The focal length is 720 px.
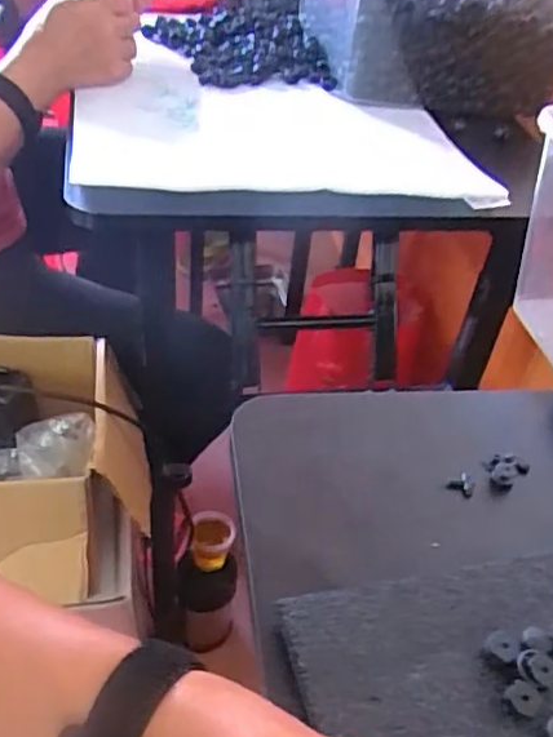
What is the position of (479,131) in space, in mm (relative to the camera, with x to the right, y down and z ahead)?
(226, -262, 825)

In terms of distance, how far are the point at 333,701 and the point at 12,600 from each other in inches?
5.28

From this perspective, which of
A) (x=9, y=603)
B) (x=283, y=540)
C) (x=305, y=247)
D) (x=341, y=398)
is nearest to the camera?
(x=9, y=603)

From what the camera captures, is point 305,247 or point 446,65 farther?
point 305,247

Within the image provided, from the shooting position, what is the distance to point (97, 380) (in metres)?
0.745

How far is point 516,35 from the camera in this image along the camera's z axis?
0.829 m

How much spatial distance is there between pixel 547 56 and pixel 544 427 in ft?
1.895

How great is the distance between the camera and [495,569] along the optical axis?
34.6cm

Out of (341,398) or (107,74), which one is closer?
(341,398)

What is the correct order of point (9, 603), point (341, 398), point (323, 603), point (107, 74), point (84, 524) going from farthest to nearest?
point (107, 74) → point (84, 524) → point (341, 398) → point (323, 603) → point (9, 603)

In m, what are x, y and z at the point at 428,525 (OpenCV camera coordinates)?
(0.082, 0.085, 0.381)

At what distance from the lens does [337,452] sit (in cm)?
42.4

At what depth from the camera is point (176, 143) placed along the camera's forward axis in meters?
0.707

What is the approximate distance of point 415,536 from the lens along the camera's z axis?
0.373 m

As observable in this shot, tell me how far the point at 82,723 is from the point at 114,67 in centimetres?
71.4

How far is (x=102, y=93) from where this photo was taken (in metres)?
0.769

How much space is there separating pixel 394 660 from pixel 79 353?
519 millimetres

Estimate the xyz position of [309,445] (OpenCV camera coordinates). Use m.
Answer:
(0.020, 0.047, 0.426)

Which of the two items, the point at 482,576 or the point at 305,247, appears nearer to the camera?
the point at 482,576

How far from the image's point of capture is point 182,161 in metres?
0.726

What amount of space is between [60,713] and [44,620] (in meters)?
0.033

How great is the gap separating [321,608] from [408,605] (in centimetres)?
4.3

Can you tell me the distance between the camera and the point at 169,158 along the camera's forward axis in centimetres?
72.3
